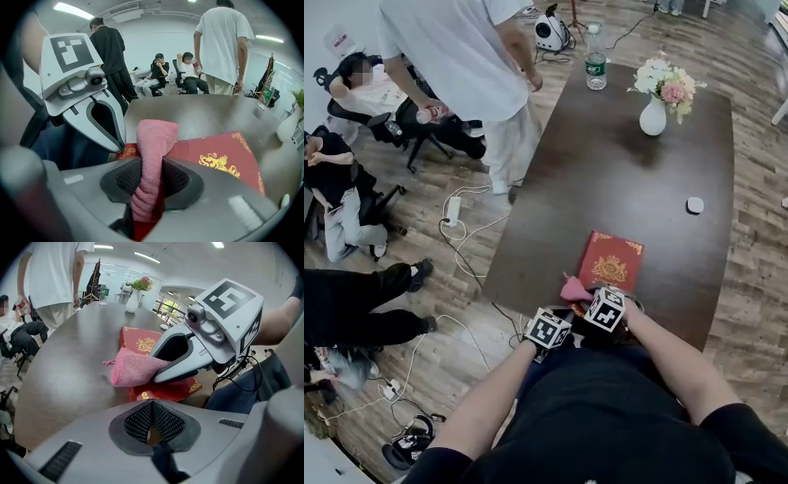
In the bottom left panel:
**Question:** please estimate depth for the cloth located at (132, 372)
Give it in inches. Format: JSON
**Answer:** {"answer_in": 4.5}

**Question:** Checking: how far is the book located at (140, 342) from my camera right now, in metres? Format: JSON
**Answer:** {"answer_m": 0.218}

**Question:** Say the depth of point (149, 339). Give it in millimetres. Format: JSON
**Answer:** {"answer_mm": 245}

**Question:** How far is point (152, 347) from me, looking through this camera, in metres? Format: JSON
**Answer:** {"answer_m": 0.220}

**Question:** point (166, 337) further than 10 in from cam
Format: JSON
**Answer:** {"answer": false}

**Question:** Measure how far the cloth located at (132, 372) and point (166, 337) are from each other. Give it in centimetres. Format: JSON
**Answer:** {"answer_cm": 9.3}

